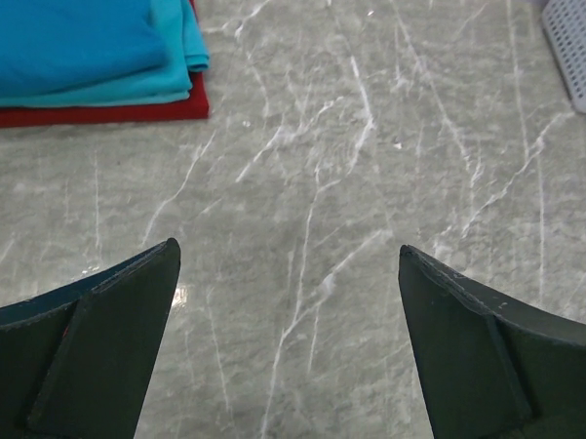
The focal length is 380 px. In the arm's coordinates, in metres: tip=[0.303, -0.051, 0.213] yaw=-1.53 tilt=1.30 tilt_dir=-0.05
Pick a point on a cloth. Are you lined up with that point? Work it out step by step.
Cloth: pixel (49, 49)
Spot straight below the gripper: (224, 316)
Gap right in the picture ≈ -0.152 m
Gap up in the picture ≈ 0.167 m
Picture right, in the arm's axes = (cos(yaw), sin(yaw)) = (cos(-1.53), sin(-1.53)) = (0.041, -0.999)
Picture up, in the arm's axes = (-sin(yaw), cos(yaw)) = (0.999, 0.041)
Move = gap right × picture right + gap up × picture up = -0.152 × (0.041, -0.999) + 0.167 × (0.999, 0.041) = (0.161, 0.159) m
New position = tip + move = (0.303, -0.051) + (0.161, 0.159) = (0.464, 0.108) m
Distance to move = √(0.161² + 0.159²) = 0.226 m
Lined up (within 0.02 m)? 0.226 ≥ 0.02, so no
